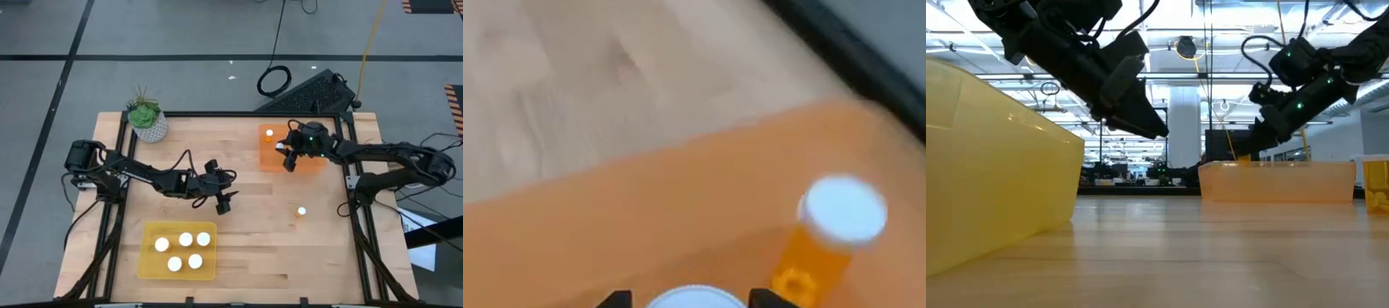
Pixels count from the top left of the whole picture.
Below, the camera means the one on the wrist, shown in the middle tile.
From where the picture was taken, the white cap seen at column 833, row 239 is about 149 mm away.
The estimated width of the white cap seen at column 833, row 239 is 26 mm.
